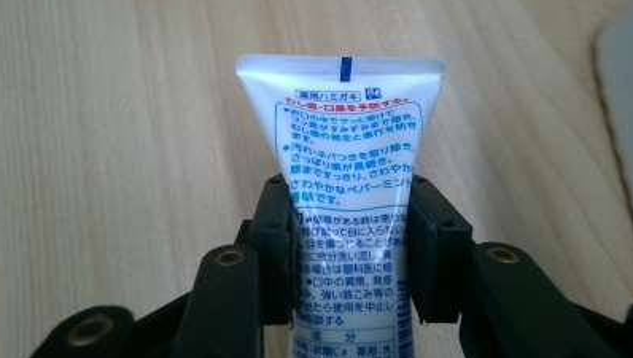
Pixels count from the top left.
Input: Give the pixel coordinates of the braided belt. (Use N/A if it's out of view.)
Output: N/A
Input: How far from the camera would you say point (299, 67) is? Tell me briefly.
Output: Roughly 8.3 cm from the viewpoint.
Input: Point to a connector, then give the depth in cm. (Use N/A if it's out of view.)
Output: N/A
Input: Find the white tube. Give the pixel, then the depth in cm. (Use N/A if it's out of view.)
Output: (341, 143), 8.2 cm
